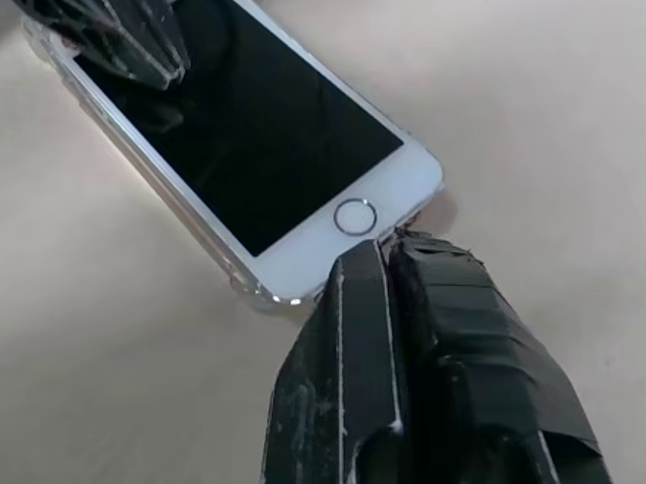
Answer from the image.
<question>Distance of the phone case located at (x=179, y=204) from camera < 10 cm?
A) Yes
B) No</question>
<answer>B</answer>
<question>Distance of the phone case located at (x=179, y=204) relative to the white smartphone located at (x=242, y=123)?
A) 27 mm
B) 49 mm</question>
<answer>A</answer>
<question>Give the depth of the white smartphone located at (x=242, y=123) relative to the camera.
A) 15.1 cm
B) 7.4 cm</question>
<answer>A</answer>
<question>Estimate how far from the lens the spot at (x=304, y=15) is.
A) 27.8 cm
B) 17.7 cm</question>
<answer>B</answer>
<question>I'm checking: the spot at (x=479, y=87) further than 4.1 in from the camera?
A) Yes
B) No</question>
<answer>A</answer>
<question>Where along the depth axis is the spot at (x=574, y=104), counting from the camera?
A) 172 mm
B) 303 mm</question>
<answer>A</answer>
